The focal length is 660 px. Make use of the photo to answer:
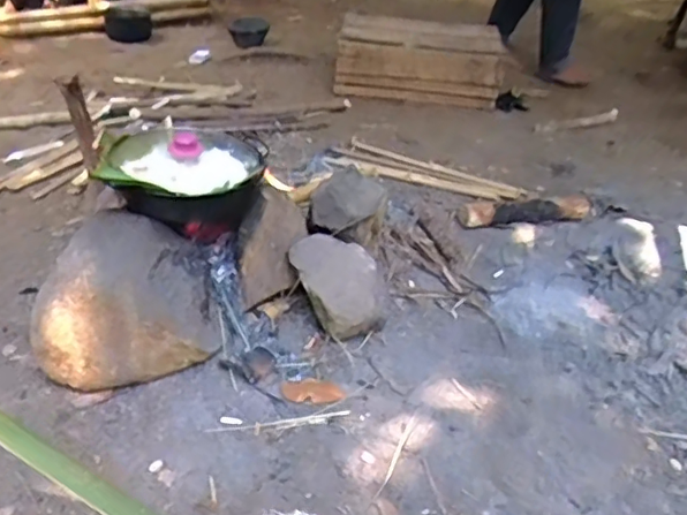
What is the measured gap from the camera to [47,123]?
2076 millimetres

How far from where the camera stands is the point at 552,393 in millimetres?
1165

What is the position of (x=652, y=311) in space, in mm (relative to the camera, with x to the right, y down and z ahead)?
(649, 114, 1383)

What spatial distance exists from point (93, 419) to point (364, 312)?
485mm

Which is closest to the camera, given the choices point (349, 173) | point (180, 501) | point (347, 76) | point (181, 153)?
point (180, 501)

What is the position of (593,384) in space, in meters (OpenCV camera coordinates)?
(0.454, 0.231, 1.194)

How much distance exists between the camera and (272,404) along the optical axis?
106.6cm

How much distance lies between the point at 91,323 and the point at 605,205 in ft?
4.73

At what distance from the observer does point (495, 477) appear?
983mm

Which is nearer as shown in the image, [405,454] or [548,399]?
[405,454]

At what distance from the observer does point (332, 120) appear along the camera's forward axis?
2.29m

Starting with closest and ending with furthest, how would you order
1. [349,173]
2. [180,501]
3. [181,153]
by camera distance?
[180,501], [181,153], [349,173]

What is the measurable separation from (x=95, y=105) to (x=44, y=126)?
11.49 inches

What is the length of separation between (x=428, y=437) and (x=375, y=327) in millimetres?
256

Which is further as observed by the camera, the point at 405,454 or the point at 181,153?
the point at 181,153

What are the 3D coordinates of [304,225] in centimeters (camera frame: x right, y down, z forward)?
(-7.6, -6.3, 128.6)

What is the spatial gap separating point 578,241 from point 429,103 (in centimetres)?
105.9

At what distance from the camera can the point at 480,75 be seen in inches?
102.19

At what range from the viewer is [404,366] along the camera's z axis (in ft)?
3.82

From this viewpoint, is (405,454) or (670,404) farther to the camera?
(670,404)

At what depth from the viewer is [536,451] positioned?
3.397 ft

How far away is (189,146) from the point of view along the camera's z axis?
1141 millimetres

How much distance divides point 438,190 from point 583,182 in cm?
51.7
